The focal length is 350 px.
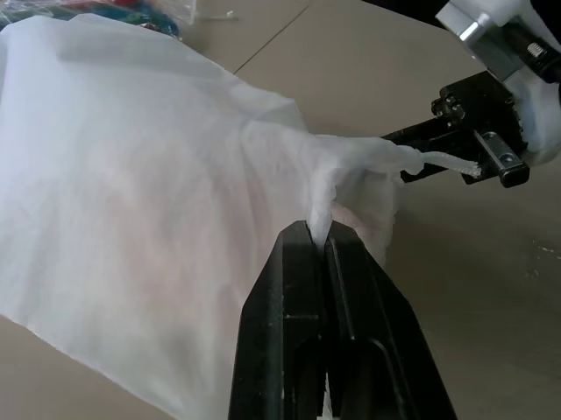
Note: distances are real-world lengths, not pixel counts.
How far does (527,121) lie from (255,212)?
0.147 meters

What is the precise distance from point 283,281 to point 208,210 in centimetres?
6.4

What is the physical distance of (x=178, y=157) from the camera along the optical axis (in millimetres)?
138

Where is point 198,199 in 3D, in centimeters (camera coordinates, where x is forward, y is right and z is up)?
(12.7, -3.0, 0.4)

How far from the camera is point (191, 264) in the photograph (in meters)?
0.122

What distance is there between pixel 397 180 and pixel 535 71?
0.087 metres

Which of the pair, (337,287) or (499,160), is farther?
(499,160)

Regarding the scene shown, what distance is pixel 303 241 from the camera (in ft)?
0.255

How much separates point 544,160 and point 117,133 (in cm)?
21.3

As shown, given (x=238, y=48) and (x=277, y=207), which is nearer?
(x=277, y=207)

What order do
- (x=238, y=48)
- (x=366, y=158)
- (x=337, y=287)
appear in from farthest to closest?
(x=238, y=48) → (x=366, y=158) → (x=337, y=287)

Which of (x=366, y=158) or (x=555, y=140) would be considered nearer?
(x=366, y=158)

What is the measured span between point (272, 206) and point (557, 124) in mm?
149

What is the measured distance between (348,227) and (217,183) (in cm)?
6.0

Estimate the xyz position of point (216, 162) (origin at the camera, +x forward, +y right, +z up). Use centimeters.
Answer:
(13.2, -2.4, 1.9)

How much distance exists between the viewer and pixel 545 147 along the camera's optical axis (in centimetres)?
16.9

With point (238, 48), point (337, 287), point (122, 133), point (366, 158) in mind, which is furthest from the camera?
point (238, 48)

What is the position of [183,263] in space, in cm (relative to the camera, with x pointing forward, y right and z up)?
(12.3, -3.4, -1.9)

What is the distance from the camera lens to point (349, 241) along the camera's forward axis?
0.252 feet

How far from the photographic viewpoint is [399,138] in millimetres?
198

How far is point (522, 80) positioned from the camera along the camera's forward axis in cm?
15.8

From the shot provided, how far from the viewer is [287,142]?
0.122 meters

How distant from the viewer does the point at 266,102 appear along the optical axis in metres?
0.167
